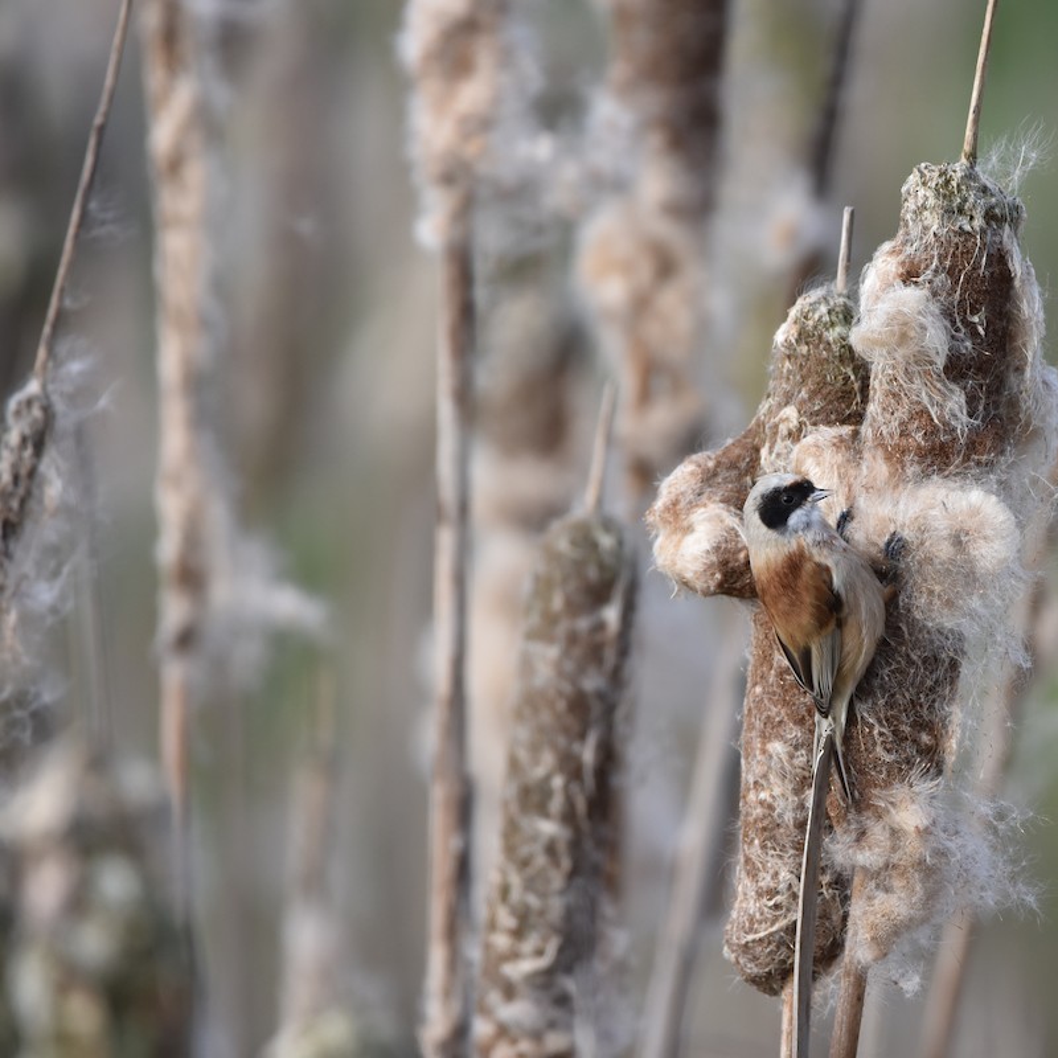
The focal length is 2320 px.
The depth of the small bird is 713 mm.
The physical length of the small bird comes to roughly 103 mm.
